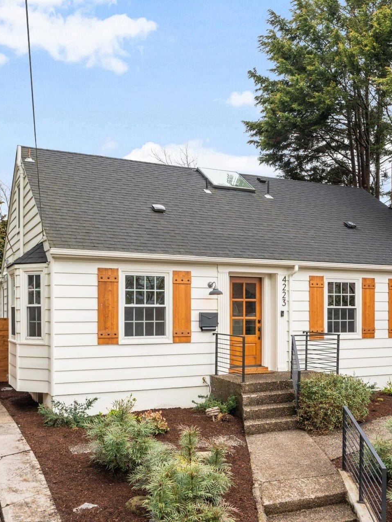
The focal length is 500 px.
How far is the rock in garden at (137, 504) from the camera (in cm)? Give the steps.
Edges: (125, 507), (144, 507)
True size ≈ 19.2 cm
Size in pixels = 144 − 125 = 19 px
Distance = focal length × true size / size in pixels = 500 × 19.2 / 19 = 505.3 cm
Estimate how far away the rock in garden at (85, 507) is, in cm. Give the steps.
Edges: (72, 511), (97, 504)
True size ≈ 25.2 cm
Size in pixels = √((97 − 72)² + (511 − 504)²) = 26 px
Distance = focal length × true size / size in pixels = 500 × 25.2 / 26 = 484.6 cm
